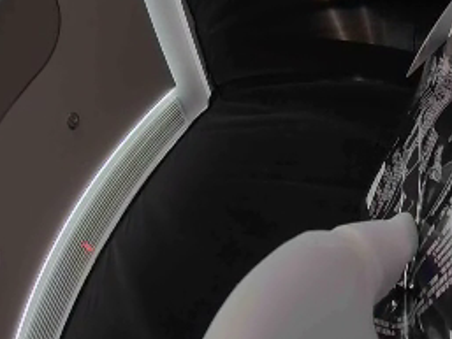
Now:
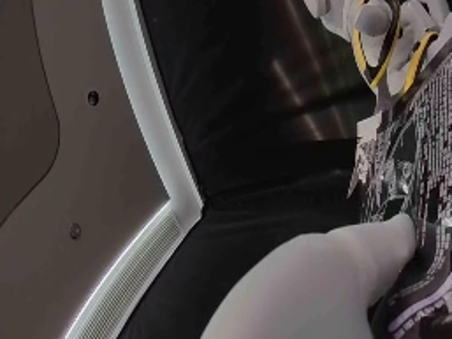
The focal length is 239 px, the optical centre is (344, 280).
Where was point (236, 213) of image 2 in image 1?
[246, 105]
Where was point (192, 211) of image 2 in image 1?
[199, 99]
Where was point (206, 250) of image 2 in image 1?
[211, 141]
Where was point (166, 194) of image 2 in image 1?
[172, 80]
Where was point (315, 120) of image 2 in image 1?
[341, 18]
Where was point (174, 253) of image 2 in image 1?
[178, 143]
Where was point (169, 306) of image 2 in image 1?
[169, 198]
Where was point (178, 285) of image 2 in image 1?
[179, 176]
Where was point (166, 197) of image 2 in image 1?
[171, 84]
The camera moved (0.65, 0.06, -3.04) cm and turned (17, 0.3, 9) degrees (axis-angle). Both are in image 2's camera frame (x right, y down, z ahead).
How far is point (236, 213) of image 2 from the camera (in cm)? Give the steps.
Match in image 1: (246, 105)
Lens distortion: too large to triangulate
Depth by eye ~ 130.4 cm
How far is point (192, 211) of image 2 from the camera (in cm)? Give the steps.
Match in image 1: (199, 99)
Lens distortion: too large to triangulate
Depth by eye ~ 132.0 cm
